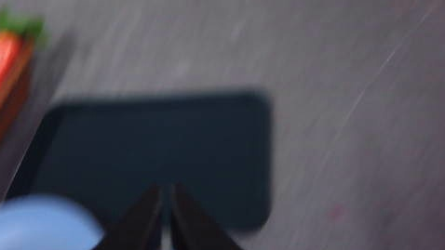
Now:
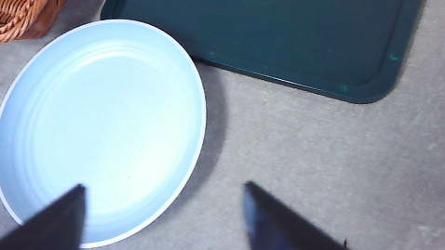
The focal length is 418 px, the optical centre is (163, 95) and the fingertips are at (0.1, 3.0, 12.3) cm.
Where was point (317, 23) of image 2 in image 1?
[198, 174]
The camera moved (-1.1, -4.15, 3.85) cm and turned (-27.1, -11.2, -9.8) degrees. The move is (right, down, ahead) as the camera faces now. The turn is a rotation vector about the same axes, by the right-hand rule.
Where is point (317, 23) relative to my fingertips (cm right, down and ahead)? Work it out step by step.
Same point in image 1: (198, 174)
Lens distortion: small
Corrected for the turn = (198, 174) rotated by (27.1, 11.2, 9.8) degrees = (288, -16)
Parallax in y = -16 - 23 = -39 px
Pixels from centre = -16 - 95 = -111 px
Depth = (focal length * move down - pixels from centre * move ahead) / parallax = (418 * (-4.15) - (-111) * 3.85) / (-39) = (-1734.7 - (-427.35)) / (-39) = -1307.35 / (-39) = 33.5 cm
Right of the camera = (x - centre x) * depth / focal length = (317 - 163) * 33.5 / 418 = 12.3 cm
Down from the camera = (y - centre y) * depth / focal length = (23 - 95) * 33.5 / 418 = -5.8 cm
From the fingertips = (right, down, depth) - fingertips = (12.3, -5.8, 33.5) - (0.1, 3.0, 12.3) = (12.2, -8.8, 21.2) cm
Between the fingers? no
